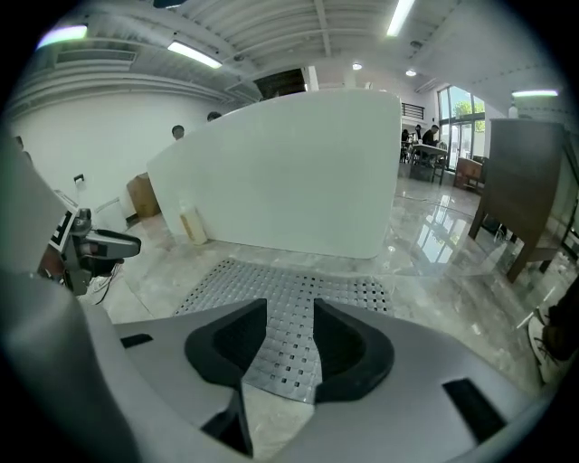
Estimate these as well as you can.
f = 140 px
Is the point at <232, 203> or the tub located at <290, 172> the nearer one?
The tub located at <290, 172>, I think.

What's the 3D distance the tub located at <290, 172> to the point at <394, 304>?
About 53.5 centimetres.

Is the mat located at <271, 284> less than 100 centimetres away from where the picture was taken?
Yes.

What depth would a depth sensor at the camera report for the point at <310, 250>?
57.3 centimetres, roughly.

I need the actual distance from the point at <401, 268> to the mat located at <271, 284>, not the on-screen one.
About 49.3 centimetres, straight-line.

Compared with the point at <394, 304>, is the point at <280, 187> closer to the camera?
No.

Find the depth of the point at <301, 175>.
43.6 centimetres or so.

depth from camera for the point at <401, 268>
It's 43.4 centimetres away.

